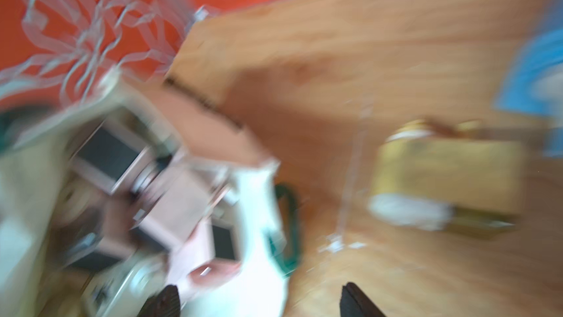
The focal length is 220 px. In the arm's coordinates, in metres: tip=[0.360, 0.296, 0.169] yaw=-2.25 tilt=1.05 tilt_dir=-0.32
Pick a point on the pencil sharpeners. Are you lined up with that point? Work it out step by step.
Pencil sharpeners: pixel (170, 203)
Where the gripper would land if lowered vertically: (347, 297)
Gap right in the picture ≈ -0.139 m
Gap up in the picture ≈ 0.079 m
Picture right, in the arm's axes = (cos(yaw), sin(yaw)) = (cos(-2.25), sin(-2.25)) = (-0.628, -0.778)
Picture up, in the arm's axes = (-sin(yaw), cos(yaw)) = (0.778, -0.628)
Move = gap right × picture right + gap up × picture up = -0.139 × (-0.628, -0.778) + 0.079 × (0.778, -0.628) = (0.149, 0.059) m
New position = tip + move = (0.360, 0.296) + (0.149, 0.059) = (0.509, 0.355) m
Distance to move = √(0.149² + 0.059²) = 0.160 m
Lined up (within 0.02 m)? 0.160 ≥ 0.02, so no
